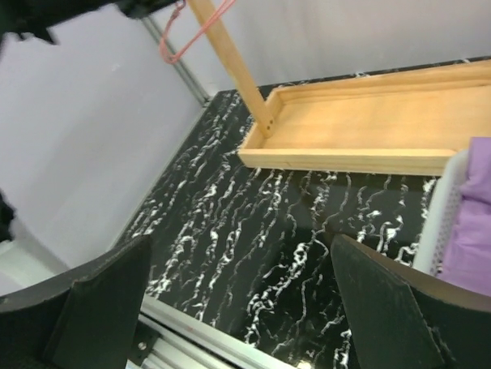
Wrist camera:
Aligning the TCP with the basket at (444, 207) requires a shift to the right.
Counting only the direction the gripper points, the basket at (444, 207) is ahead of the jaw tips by 172 millimeters.
